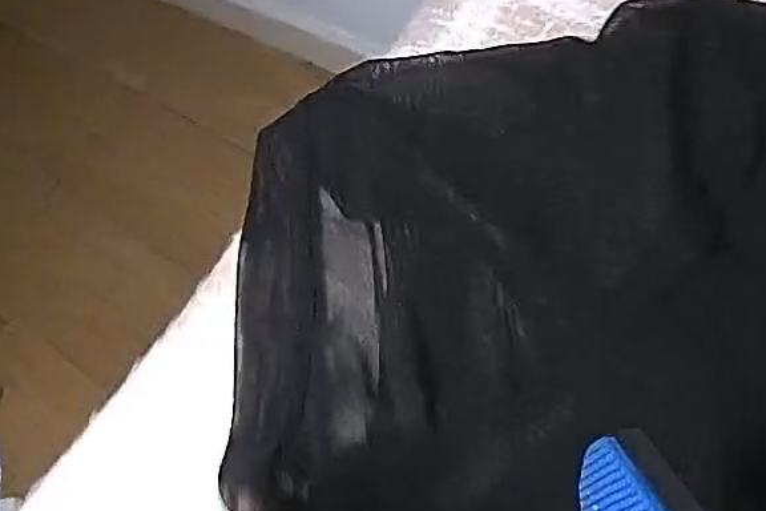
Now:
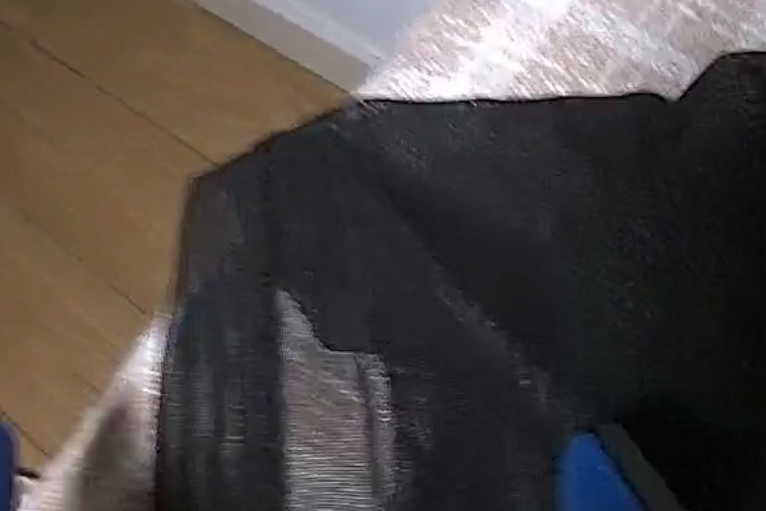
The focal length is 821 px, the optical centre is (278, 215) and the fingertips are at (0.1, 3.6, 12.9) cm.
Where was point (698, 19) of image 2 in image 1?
out of view
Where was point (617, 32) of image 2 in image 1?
[554, 1]
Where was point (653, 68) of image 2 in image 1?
[580, 21]
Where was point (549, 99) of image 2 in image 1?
[501, 47]
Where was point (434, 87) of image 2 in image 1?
[420, 52]
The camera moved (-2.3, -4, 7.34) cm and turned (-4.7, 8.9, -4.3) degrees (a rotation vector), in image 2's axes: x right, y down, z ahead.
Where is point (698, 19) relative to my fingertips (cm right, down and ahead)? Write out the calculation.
Match in image 1: out of view, so can't triangulate
Depth ≈ 17.1 cm
Right of the camera ≈ 9.9 cm
Down from the camera ≈ -4.6 cm
From the fingertips = (right, down, depth) - fingertips = (9.9, -4.6, 17.1) - (0.1, 3.6, 12.9) = (9.8, -8.2, 4.2) cm
Is that point where the fingertips would close? no
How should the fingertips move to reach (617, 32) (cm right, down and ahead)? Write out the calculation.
Match in image 1: (554, 1)
Lens distortion: large, but it has little effect on this depth
Without the rotation = (554, 1) rotated by (4.7, -8.9, 4.3) degrees = (440, -46)
Disparity in x = 440 - 617 = -177 px
Pixels from centre = 440 - 278 = 162 px
Depth = (focal length × move right - pixels from centre × move ahead) / disparity = (821 × (-2.3) - 162 × 7.34) / (-177) = (-1888.3 - 1189.08) / (-177) = -3077.38 / (-177) = 17.4 cm
Right of the camera ≈ 7.8 cm
Down from the camera ≈ -4.2 cm
From the fingertips = (right, down, depth) - fingertips = (7.8, -4.2, 17.4) - (0.1, 3.6, 12.9) = (7.7, -7.8, 4.5) cm
Is that point where the fingertips would close? no
